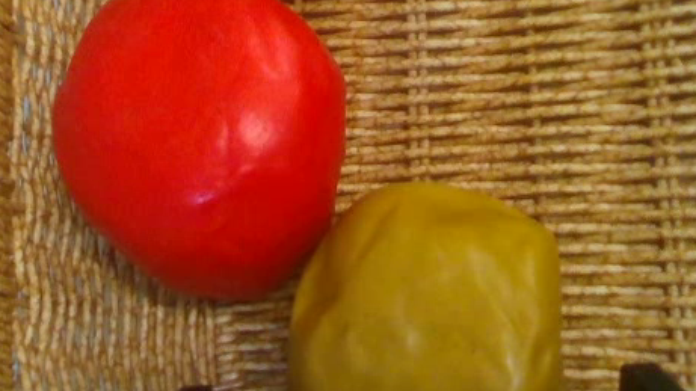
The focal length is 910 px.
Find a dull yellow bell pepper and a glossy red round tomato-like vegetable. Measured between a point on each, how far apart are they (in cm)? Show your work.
Dull yellow bell pepper: at (426, 357), depth ≈ 18.3 cm
Glossy red round tomato-like vegetable: at (201, 132), depth ≈ 19.8 cm
Offset in the image plane ≈ 6.6 cm
Depth offset = 19.8 − 18.3 = 1.5 cm
Distance = √(offset in the image plane² + depth offset²) = √(6.6² + 1.5²) = 6.8 cm
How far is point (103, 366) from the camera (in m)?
0.23
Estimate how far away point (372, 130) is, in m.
0.24
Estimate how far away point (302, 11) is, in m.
0.26
